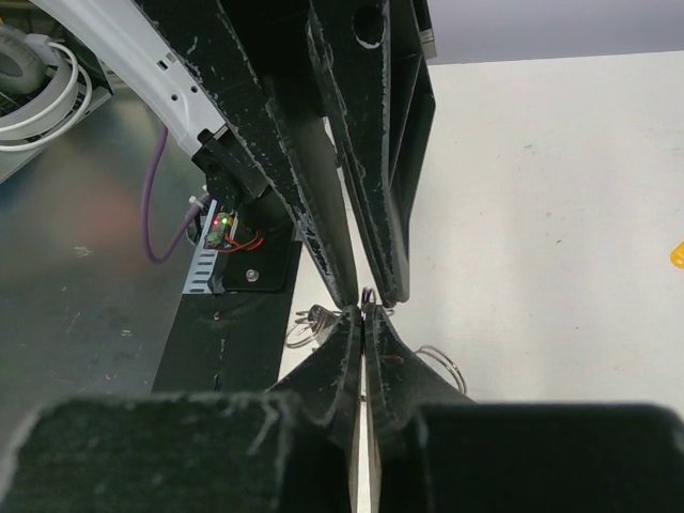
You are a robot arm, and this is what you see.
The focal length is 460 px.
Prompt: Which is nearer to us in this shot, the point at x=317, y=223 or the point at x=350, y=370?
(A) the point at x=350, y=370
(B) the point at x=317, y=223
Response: A

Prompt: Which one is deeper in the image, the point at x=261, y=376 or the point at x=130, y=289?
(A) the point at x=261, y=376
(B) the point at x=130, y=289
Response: B

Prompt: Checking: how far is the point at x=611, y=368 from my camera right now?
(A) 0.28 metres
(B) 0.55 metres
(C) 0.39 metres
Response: C

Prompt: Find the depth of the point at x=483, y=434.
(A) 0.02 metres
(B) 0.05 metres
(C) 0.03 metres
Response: C

